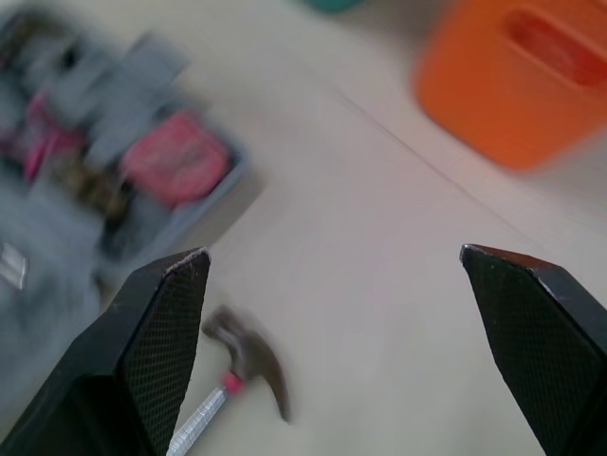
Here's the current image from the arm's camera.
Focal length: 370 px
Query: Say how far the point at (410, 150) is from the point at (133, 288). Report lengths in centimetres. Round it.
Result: roughly 30 cm
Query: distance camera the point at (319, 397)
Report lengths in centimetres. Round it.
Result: That's 22 cm.
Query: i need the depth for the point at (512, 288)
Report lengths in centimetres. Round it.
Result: Looks like 8 cm.
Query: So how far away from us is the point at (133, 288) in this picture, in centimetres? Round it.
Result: Maybe 7 cm.
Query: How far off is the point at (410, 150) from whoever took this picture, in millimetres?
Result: Roughly 325 mm from the viewpoint.
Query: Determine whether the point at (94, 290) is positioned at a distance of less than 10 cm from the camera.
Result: no
